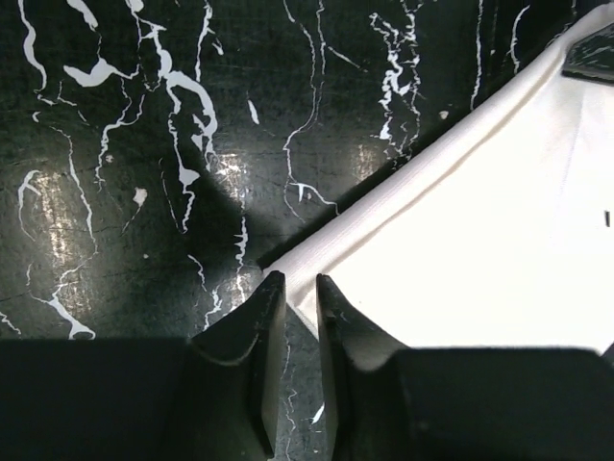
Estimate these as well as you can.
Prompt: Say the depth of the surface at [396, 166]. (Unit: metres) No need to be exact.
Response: 0.19

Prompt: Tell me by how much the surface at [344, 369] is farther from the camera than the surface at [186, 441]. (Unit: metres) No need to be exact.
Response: 0.02

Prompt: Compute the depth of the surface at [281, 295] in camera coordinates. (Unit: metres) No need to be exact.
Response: 0.13

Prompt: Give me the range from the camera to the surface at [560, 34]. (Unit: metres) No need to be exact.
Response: 0.21

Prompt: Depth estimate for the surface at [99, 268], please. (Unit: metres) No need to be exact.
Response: 0.16

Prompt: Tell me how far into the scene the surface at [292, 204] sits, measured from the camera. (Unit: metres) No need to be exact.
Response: 0.18

